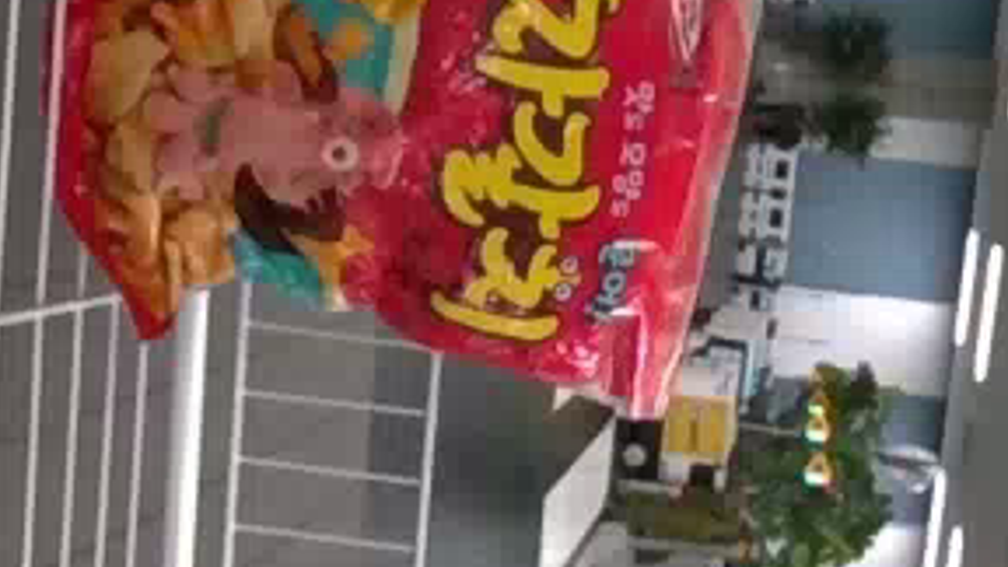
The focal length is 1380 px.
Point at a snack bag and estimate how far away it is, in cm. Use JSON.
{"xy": [446, 117], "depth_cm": 40.9}
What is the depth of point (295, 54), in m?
0.41
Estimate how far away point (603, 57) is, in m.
0.43
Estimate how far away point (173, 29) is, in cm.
42.0
